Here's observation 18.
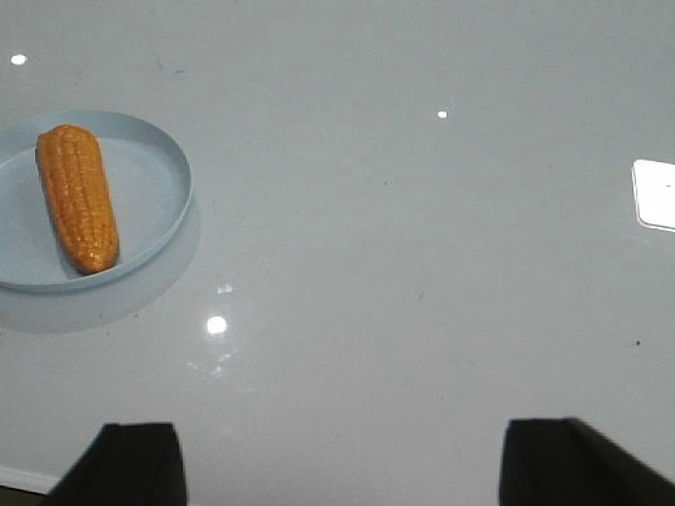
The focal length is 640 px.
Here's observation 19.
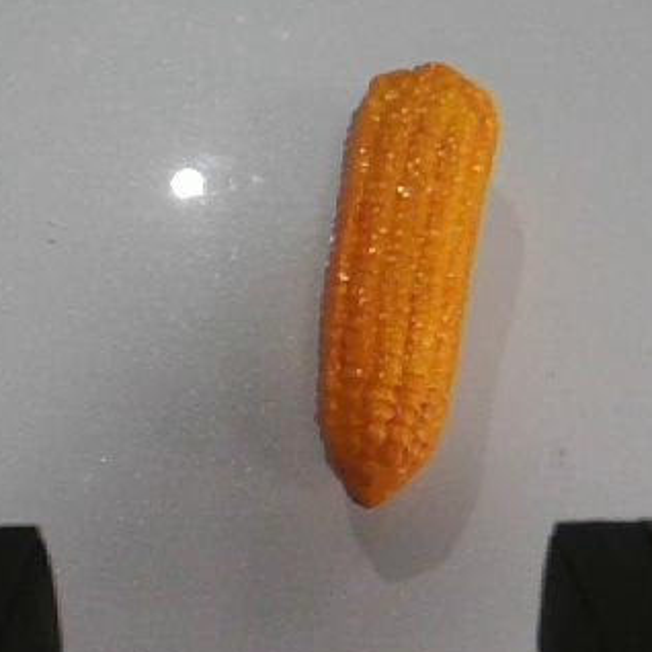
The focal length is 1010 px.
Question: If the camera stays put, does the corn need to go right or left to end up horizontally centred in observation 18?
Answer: right

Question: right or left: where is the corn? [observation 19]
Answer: right

